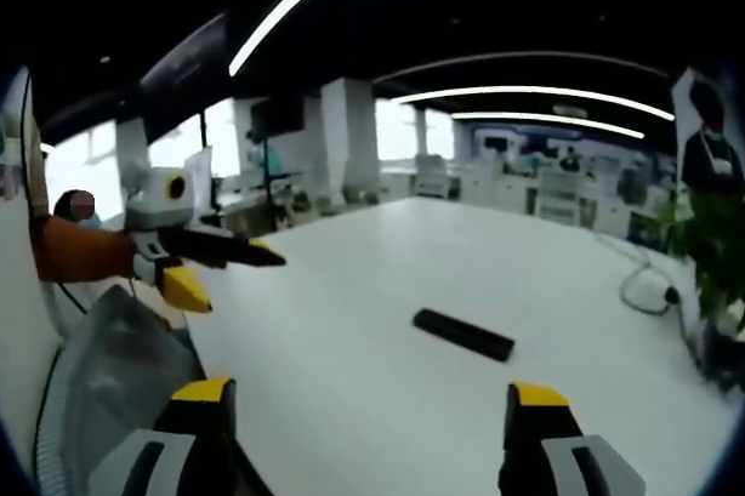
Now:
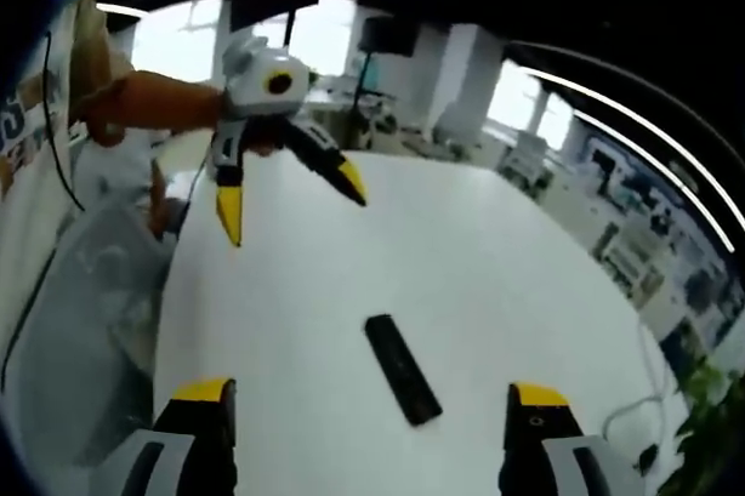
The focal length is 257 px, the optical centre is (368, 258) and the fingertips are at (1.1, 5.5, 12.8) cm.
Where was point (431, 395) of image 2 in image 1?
[496, 336]
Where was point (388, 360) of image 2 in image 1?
[445, 332]
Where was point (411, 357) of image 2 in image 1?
[462, 322]
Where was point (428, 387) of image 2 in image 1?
[490, 332]
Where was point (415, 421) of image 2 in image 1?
[500, 357]
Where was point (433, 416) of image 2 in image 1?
[511, 348]
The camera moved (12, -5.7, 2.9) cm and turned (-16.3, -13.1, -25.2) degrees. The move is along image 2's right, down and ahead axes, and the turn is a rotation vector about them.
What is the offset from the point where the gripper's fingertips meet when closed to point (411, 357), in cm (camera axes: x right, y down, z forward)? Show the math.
Match in image 1: (462, 322)
Lens distortion: small
Corrected for the turn = (462, 322) rotated by (16.3, 13.1, 25.2) degrees = (503, 301)
Shift in x = 503 − 411 = 92 px
Pixels from centre = 503 − 368 = 135 px
Depth = (focal length × move right − pixels from centre × move ahead) / shift = (257 × 12 − 135 × 2.9) / 92 = (3084 − 391.5) / 92 = 2692.5 / 92 = 29.3 cm
Right of the camera ≈ 5.2 cm
Down from the camera ≈ 11.9 cm
Offset = (right, down, depth) − fingertips = (5.2, 11.9, 29.3) − (1.1, 5.5, 12.8) = (4.1, 6.4, 16.5) cm
Between the fingers? no
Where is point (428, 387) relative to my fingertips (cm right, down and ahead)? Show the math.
Match in image 1: (490, 332)
Lens distortion: significant, but it mostly cancels in the depth
Corrected for the turn = (490, 332) rotated by (16.3, 13.1, 25.2) degrees = (526, 323)
Shift in x = 526 − 428 = 98 px
Pixels from centre = 526 − 368 = 158 px
Depth = (focal length × move right − pixels from centre × move ahead) / shift = (257 × 12 − 158 × 2.9) / 98 = (3084 − 458.2) / 98 = 2625.8 / 98 = 26.8 cm
Right of the camera ≈ 7.0 cm
Down from the camera ≈ 15.1 cm
Offset = (right, down, depth) − fingertips = (7.0, 15.1, 26.8) − (1.1, 5.5, 12.8) = (5.9, 9.6, 14.0) cm
Between the fingers? no
